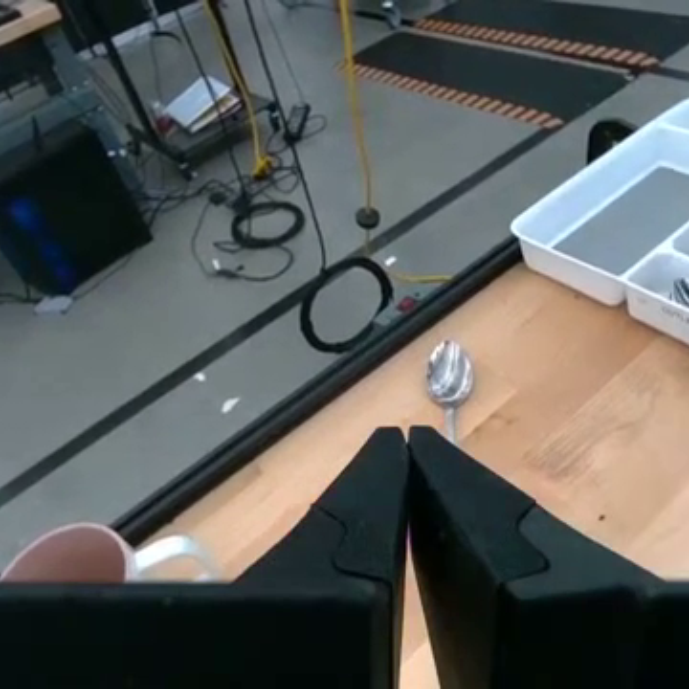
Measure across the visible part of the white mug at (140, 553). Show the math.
Actual span ≈ 12.2 cm
Endpoints: (20, 553), (205, 553)
Span in pixels = 205 - 20 = 185 px
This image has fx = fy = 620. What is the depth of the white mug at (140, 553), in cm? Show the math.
Depth = focal length · actual span / span in pixels = 620 · 12.2 / 185 = 40.9 cm
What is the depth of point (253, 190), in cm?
260.9
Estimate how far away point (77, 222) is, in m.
2.310
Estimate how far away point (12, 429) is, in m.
1.932
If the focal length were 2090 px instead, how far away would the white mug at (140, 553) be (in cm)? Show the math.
Depth = focal length · actual span / span in pixels = 2090 · 12.2 / 185 = 137.8 cm
